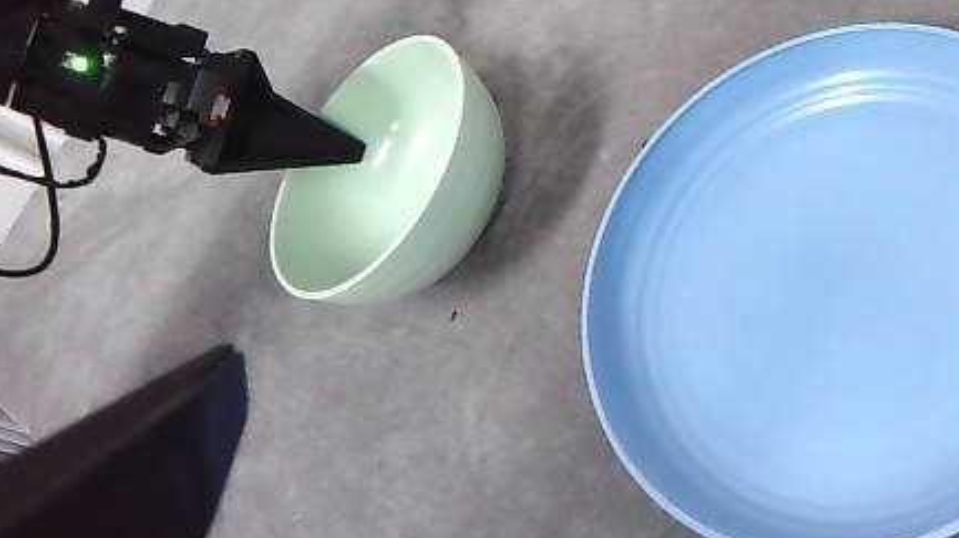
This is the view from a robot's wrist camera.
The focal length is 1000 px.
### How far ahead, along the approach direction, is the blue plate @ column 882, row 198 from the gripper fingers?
Around 23.4 cm

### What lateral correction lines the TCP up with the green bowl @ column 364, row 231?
Left by 12.6 cm

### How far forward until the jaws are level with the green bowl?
Around 35.4 cm

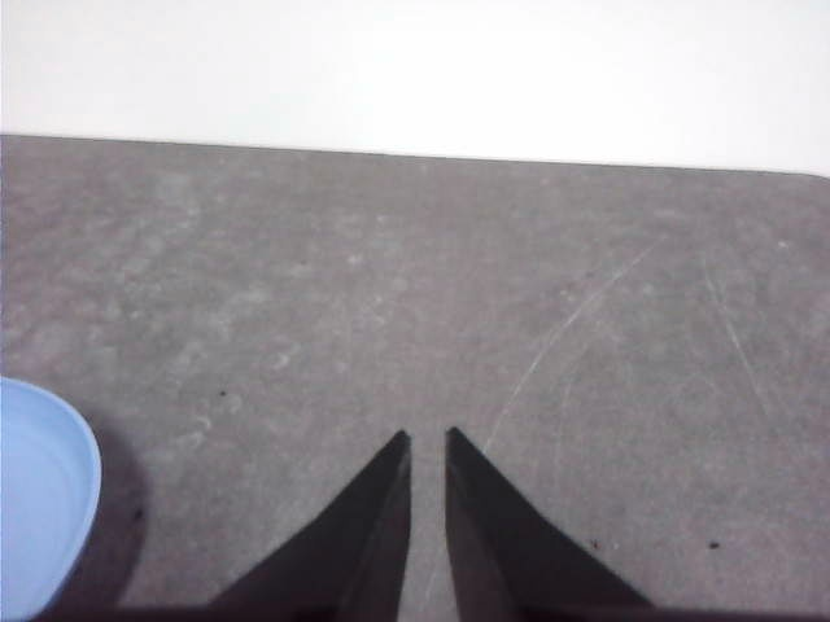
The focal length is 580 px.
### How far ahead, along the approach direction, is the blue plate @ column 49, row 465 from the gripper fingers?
Around 11.2 cm

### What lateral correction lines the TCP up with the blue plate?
Left by 16.6 cm

